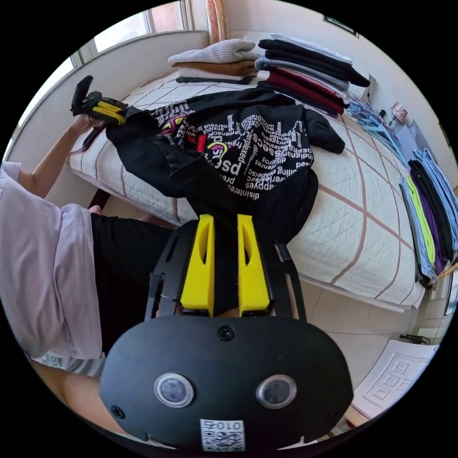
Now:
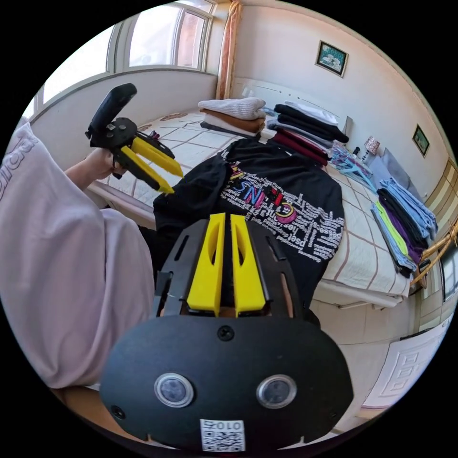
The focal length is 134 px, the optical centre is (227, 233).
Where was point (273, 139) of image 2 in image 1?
[266, 80]
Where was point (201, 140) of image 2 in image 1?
[171, 96]
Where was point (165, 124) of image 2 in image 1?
[142, 89]
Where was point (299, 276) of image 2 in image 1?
hidden
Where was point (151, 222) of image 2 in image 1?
[120, 201]
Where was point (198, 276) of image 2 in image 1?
moved
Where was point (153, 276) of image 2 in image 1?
[96, 270]
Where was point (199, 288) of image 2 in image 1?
moved
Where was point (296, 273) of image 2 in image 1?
hidden
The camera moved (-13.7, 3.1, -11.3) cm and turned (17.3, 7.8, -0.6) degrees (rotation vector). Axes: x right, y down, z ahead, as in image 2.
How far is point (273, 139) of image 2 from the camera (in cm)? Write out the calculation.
Same point in image 1: (266, 80)
Lens distortion: too large to triangulate
Depth ≈ 57.0 cm
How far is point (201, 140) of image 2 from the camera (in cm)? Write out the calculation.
Same point in image 1: (171, 96)
Lens distortion: too large to triangulate
Depth ≈ 53.4 cm
